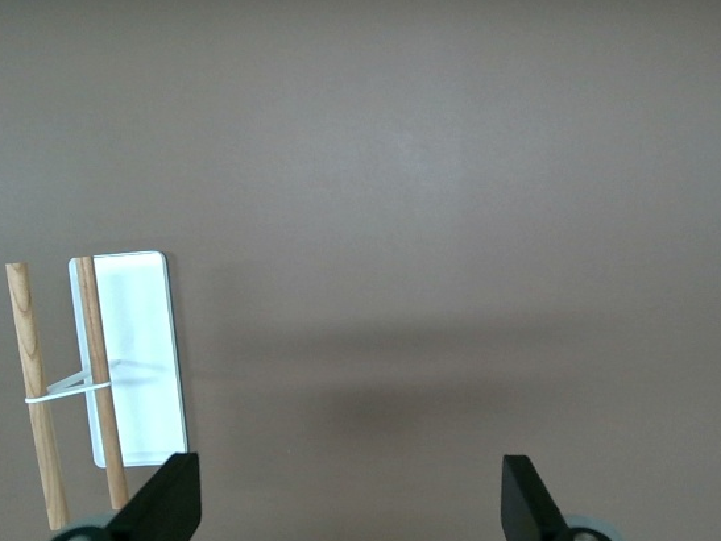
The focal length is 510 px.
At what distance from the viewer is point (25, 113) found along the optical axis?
568 mm

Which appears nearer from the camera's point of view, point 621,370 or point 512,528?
point 512,528

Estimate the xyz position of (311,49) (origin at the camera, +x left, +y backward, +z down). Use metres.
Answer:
(0.050, -0.534, -0.231)

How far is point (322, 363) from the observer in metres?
0.562

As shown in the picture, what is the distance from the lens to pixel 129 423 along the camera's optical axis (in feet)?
1.920

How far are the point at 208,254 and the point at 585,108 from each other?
0.427 meters

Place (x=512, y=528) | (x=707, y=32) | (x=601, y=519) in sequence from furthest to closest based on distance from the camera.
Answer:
(x=601, y=519)
(x=707, y=32)
(x=512, y=528)

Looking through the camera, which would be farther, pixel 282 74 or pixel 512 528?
pixel 282 74

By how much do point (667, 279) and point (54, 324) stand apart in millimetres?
672

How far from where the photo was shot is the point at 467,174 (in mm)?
530

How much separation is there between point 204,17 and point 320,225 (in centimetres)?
24.9

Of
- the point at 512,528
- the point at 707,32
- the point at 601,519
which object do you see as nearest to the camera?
the point at 512,528

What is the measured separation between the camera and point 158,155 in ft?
1.834

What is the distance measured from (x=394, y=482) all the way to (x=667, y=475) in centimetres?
29.9

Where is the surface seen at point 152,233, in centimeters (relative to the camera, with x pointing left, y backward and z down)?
(22.6, -56.7, -4.0)

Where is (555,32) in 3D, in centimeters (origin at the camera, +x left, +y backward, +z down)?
(-19.9, -51.0, -24.4)

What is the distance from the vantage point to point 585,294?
20.83 inches

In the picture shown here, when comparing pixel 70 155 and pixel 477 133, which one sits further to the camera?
pixel 70 155

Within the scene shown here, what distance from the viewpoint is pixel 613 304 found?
527 mm

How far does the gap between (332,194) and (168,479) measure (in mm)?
434

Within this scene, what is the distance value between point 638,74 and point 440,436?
434mm

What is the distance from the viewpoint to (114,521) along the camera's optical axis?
0.382 ft

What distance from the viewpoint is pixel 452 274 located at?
0.540m
